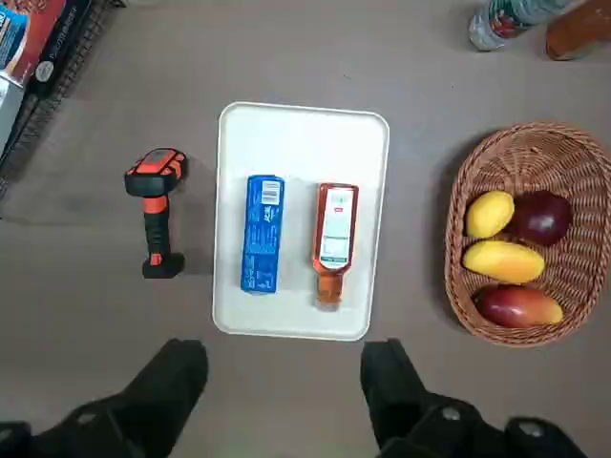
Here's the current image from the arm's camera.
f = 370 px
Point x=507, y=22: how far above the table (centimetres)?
7.6 cm
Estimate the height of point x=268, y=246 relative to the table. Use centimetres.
5.8 cm
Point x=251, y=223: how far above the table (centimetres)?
5.7 cm
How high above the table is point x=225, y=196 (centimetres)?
0.0 cm
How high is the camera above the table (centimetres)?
59.5 cm
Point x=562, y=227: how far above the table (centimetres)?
5.9 cm
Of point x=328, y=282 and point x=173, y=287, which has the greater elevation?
point x=328, y=282
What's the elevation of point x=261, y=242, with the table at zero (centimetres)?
5.7 cm
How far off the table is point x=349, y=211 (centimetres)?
6.3 cm
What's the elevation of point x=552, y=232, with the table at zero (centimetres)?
5.9 cm
